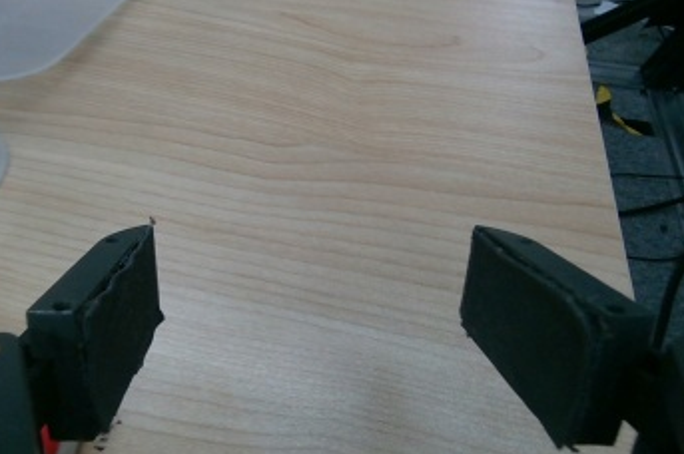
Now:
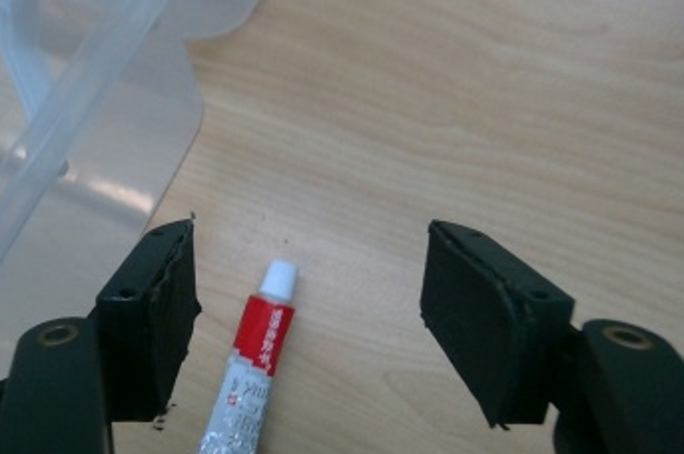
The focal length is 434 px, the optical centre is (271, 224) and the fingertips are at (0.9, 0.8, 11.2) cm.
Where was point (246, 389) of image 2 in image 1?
out of view
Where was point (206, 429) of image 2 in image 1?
out of view
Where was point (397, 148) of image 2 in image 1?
[243, 175]
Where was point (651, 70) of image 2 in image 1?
[512, 71]
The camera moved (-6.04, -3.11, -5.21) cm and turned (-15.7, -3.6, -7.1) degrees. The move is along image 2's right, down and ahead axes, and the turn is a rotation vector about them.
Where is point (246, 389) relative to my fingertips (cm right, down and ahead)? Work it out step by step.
In image 1: out of view, so can't triangulate
Depth ≈ 17.8 cm
Right of the camera = (x - centre x) × depth / focal length = (246 - 271) × 17.8 / 434 = -1.0 cm
Down from the camera = (y - centre y) × depth / focal length = (389 - 224) × 17.8 / 434 = 6.8 cm
From the fingertips = (right, down, depth) - fingertips = (-1.0, 6.8, 17.8) - (0.9, 0.8, 11.2) = (-1.9, 6.0, 6.6) cm
Between the fingers? no
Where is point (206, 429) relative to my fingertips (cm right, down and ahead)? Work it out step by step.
In image 1: out of view, so can't triangulate
Depth ≈ 17.8 cm
Right of the camera = (x - centre x) × depth / focal length = (206 - 271) × 17.8 / 434 = -2.7 cm
Down from the camera = (y - centre y) × depth / focal length = (429 - 224) × 17.8 / 434 = 8.4 cm
From the fingertips = (right, down, depth) - fingertips = (-2.7, 8.4, 17.8) - (0.9, 0.8, 11.2) = (-3.6, 7.6, 6.6) cm
Between the fingers? no
